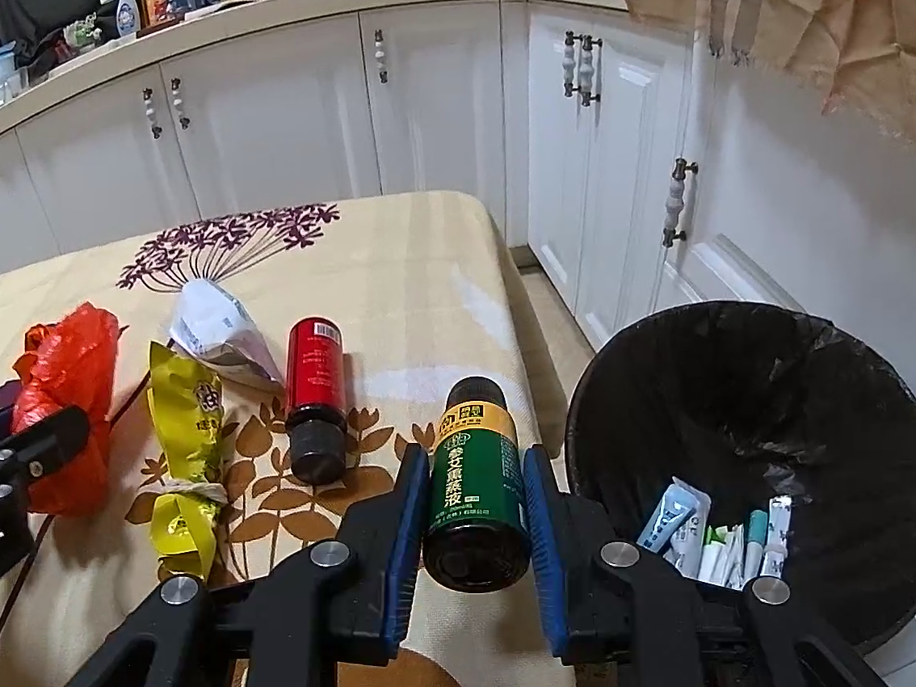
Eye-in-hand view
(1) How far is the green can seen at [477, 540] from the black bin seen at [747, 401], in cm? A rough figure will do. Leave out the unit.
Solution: 36
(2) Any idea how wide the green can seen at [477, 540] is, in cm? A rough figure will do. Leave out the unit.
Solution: 2
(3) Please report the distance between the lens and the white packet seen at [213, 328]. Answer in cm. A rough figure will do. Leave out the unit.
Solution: 19
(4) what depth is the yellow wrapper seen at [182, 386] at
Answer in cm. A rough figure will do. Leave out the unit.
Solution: 17
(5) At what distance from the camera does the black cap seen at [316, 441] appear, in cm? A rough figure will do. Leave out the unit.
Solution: 16
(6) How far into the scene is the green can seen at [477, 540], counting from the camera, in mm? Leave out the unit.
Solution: 95
